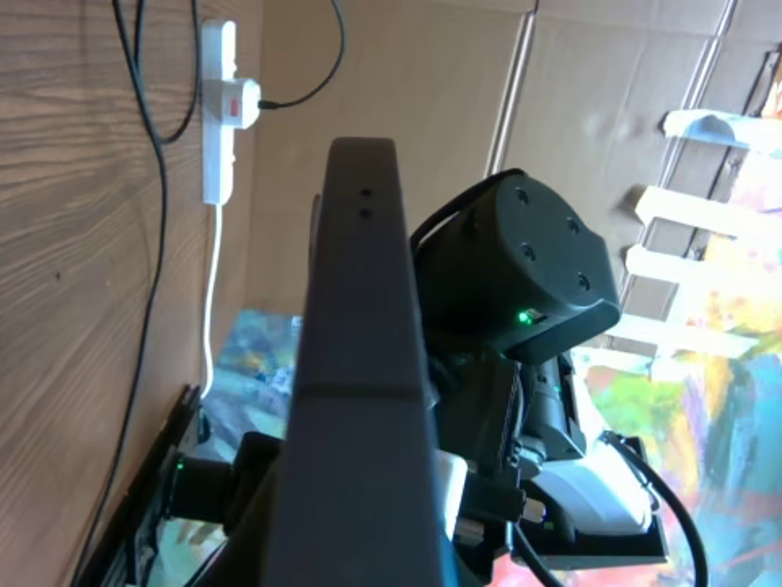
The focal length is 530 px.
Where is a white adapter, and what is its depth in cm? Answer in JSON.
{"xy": [228, 95], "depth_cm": 57.0}
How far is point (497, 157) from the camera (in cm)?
93.3
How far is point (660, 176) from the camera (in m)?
0.939
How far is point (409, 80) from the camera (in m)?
0.891
